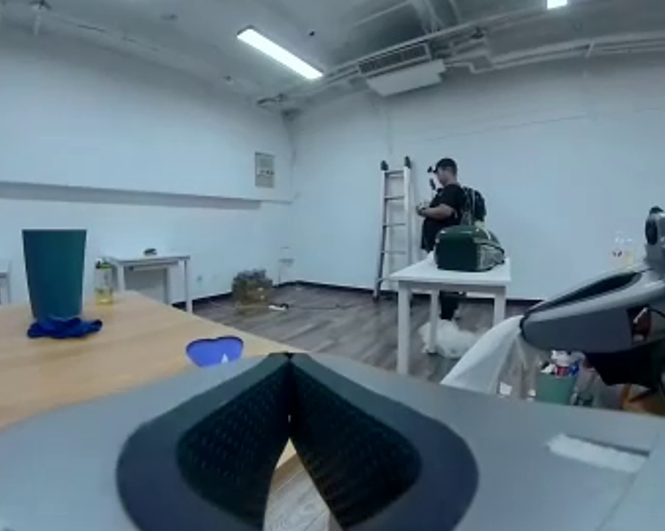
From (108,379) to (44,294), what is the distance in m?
0.507

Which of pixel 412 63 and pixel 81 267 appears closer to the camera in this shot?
pixel 81 267

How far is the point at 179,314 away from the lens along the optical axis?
902mm

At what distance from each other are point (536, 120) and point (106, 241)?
5000 millimetres

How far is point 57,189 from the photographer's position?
202.8 cm

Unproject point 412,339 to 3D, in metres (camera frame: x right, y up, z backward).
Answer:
(0.709, -0.663, -2.635)

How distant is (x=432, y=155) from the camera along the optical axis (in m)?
3.632

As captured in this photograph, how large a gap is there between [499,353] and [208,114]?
4148 millimetres

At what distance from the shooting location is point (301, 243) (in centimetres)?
486.6

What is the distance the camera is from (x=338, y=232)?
175.78 inches

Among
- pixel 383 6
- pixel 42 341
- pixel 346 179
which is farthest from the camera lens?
pixel 346 179

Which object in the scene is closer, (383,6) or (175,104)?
(383,6)

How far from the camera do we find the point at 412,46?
275.3 centimetres

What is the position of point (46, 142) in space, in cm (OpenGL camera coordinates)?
(-264.7, 104.9, -180.7)

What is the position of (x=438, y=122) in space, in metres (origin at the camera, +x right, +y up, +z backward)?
(1.444, 1.819, -3.533)

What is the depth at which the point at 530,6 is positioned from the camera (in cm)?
186.7

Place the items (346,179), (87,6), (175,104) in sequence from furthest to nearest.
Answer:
(346,179), (175,104), (87,6)

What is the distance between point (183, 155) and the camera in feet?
10.280

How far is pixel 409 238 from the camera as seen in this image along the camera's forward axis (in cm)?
383.6

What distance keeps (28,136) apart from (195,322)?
108.72 inches

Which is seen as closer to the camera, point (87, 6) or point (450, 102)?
point (87, 6)

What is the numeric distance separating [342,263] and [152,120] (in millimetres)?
3253

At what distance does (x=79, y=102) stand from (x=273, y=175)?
9.788 ft
